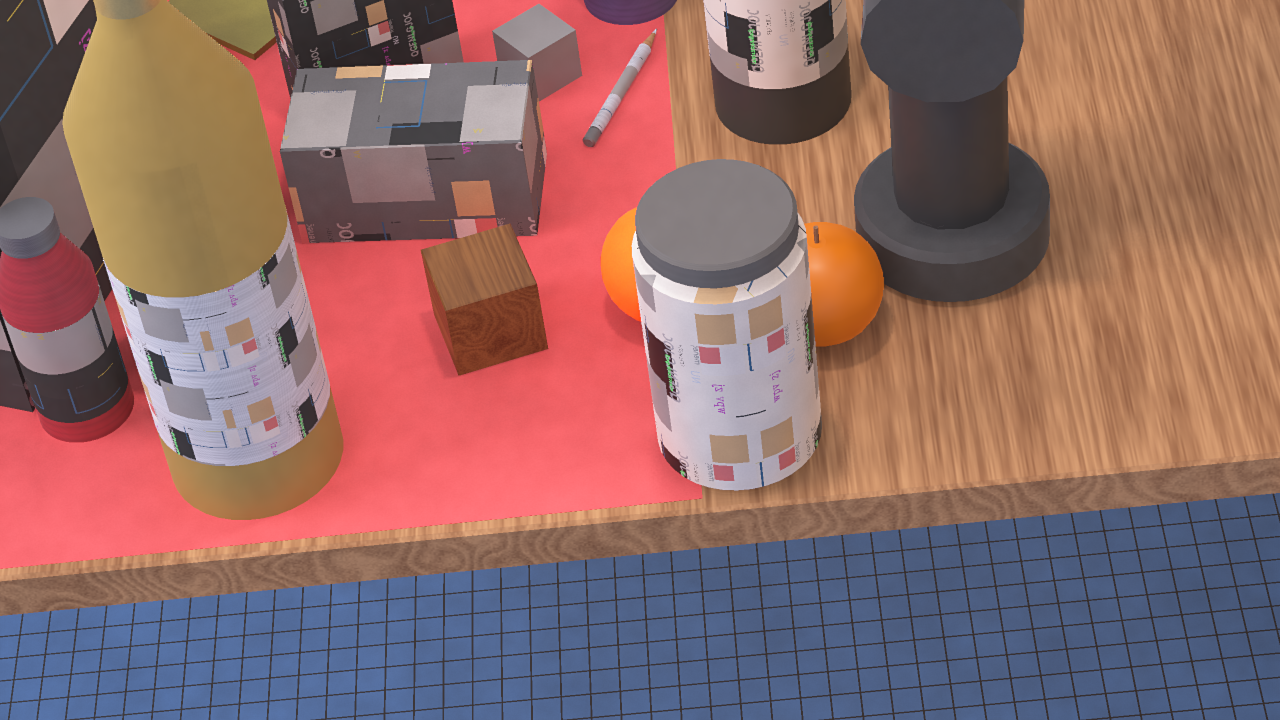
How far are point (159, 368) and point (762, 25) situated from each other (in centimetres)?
37.9

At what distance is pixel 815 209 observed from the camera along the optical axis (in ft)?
5.25

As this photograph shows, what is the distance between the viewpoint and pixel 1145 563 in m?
2.24

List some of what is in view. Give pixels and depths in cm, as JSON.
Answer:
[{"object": "box", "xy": [414, 151], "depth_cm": 156.9}, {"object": "bottle", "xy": [60, 326], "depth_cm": 147.7}]

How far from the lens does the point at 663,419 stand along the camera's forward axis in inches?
57.16

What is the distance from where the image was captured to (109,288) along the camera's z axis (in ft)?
5.28

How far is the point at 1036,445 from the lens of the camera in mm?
1468

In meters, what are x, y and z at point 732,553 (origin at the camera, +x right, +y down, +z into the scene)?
(0.070, 0.147, 2.284)

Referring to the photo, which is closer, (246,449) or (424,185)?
(246,449)

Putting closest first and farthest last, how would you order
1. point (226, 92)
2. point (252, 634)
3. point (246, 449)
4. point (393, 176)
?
point (226, 92), point (246, 449), point (393, 176), point (252, 634)

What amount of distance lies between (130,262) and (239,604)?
961mm

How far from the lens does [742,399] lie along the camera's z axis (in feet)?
4.64

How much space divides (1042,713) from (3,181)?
0.96m

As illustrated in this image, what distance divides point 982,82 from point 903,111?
0.193ft

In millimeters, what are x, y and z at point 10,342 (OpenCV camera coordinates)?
(-318, -9, 1517)

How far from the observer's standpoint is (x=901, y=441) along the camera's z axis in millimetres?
1479

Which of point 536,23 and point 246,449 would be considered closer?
point 246,449

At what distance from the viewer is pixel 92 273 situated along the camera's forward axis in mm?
1484
